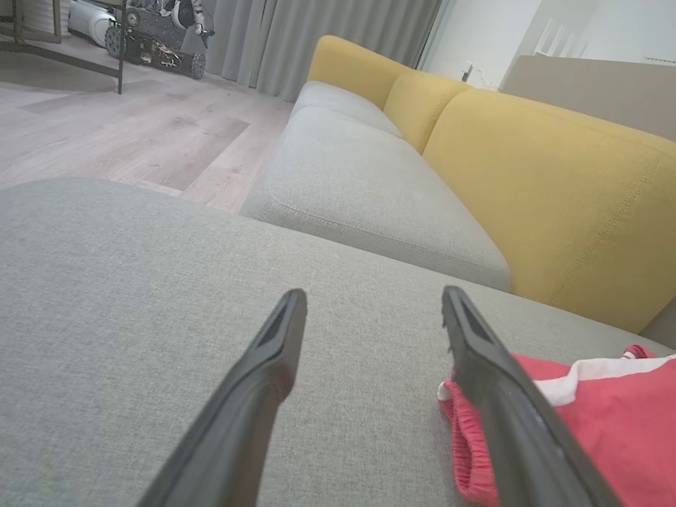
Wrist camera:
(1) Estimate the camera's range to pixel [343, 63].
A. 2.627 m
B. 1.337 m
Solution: A
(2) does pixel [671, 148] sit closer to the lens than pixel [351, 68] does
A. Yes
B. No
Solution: A
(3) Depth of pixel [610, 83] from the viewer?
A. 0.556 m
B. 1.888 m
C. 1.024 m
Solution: C
